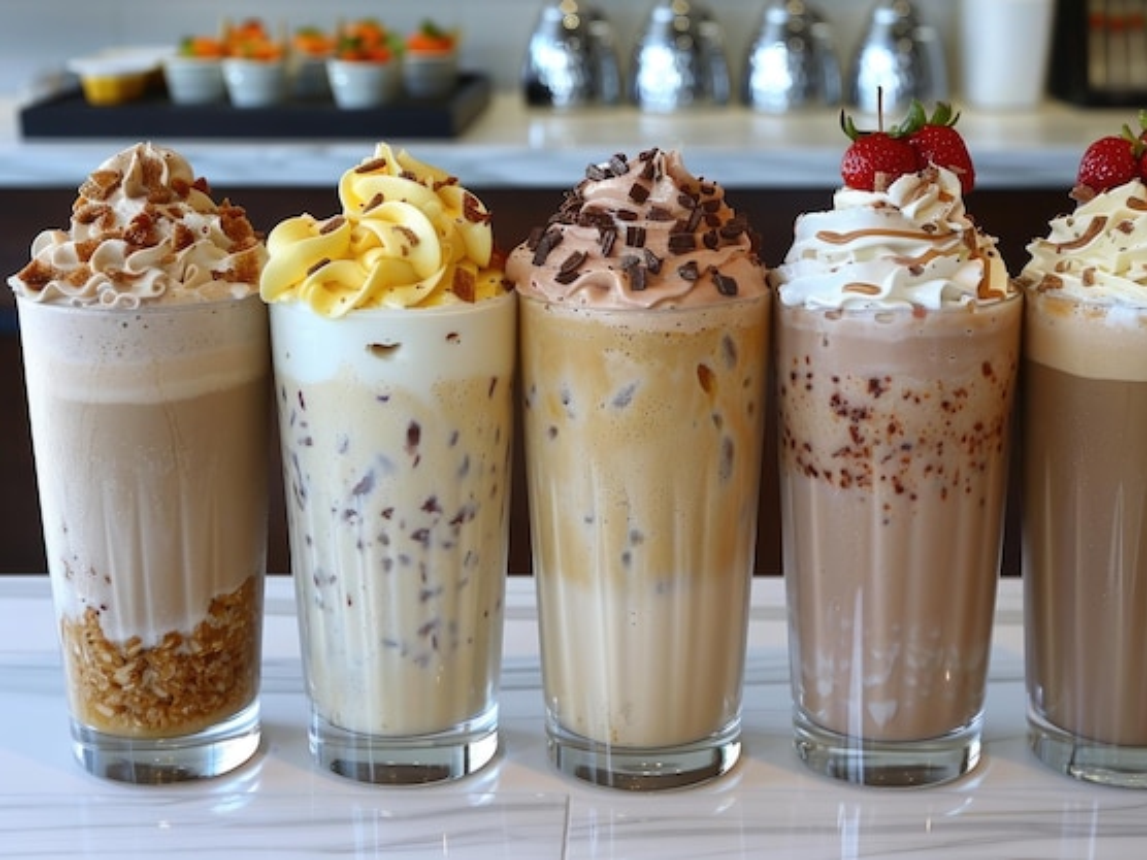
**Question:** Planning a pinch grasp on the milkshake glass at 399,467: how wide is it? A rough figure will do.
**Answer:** 3 in

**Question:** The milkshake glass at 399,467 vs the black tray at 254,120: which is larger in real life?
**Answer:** the black tray

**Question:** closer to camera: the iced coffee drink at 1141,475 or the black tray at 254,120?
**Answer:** the iced coffee drink

